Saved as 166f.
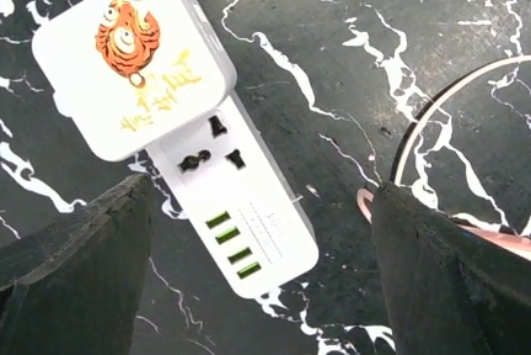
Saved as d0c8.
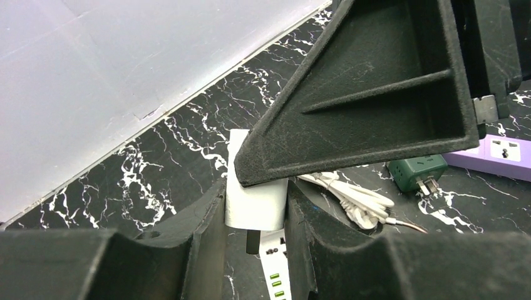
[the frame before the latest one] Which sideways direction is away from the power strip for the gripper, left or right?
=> right
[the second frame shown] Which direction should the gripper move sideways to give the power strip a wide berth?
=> left
